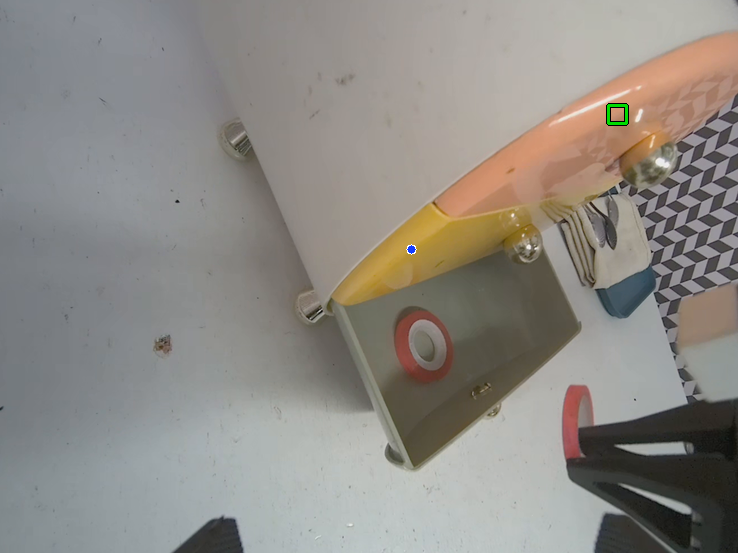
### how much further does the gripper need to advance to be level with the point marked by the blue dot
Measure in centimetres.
About 8.3 cm.

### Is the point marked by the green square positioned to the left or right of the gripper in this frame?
Right.

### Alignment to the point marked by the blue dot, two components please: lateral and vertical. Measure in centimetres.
Go 0.9 cm right and 3.7 cm up.

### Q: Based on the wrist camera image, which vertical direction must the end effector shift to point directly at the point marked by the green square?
Go up.

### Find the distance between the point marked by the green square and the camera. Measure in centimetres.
About 11.2 cm.

